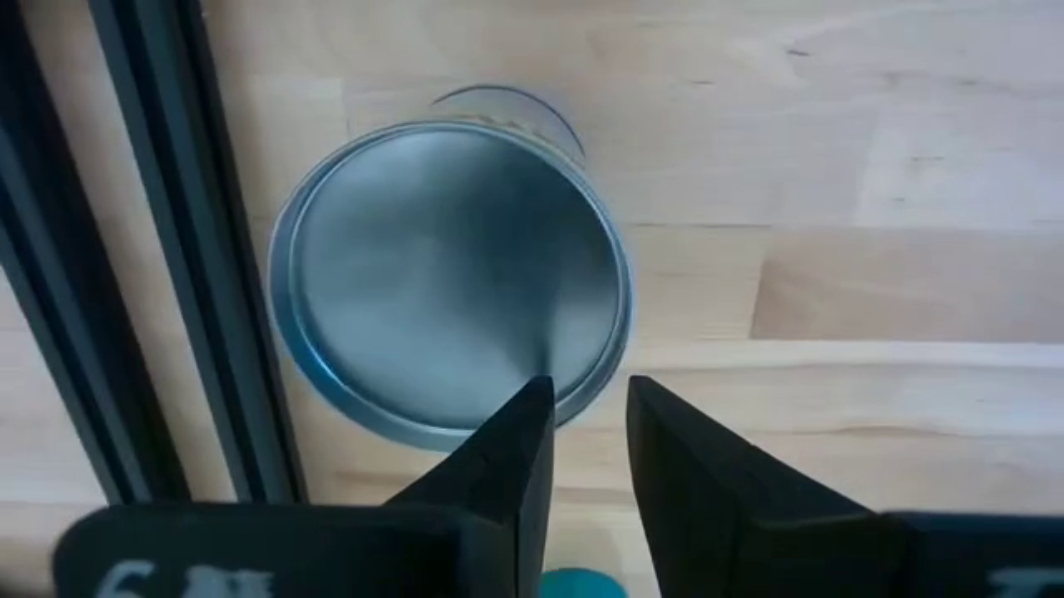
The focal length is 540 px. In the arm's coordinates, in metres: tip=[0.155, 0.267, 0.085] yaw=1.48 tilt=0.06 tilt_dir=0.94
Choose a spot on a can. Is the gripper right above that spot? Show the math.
Can: at (393, 339)
Spot straight below the gripper: (580, 373)
Gap right in the image ~ -0.042 m
Gap up in the image ~ 0.006 m
Image right, in the arm's axes = (cos(yaw), sin(yaw)) = (cos(1.48), sin(1.48)) = (0.091, 0.996)
Image up, in the arm's axes = (-sin(yaw), cos(yaw)) = (-0.996, 0.091)
Move = gap right * image right + gap up * image up = -0.042 * (0.091, 0.996) + 0.006 * (-0.996, 0.091) = (-0.010, -0.041) m
Target = tip + move = (0.155, 0.267) + (-0.010, -0.041) = (0.145, 0.226) m
Distance to move = sqrt((-0.010)**2 + (-0.041)**2) = 0.042 m
Lined up (within 0.02 m)? 0.042 >= 0.02, so no
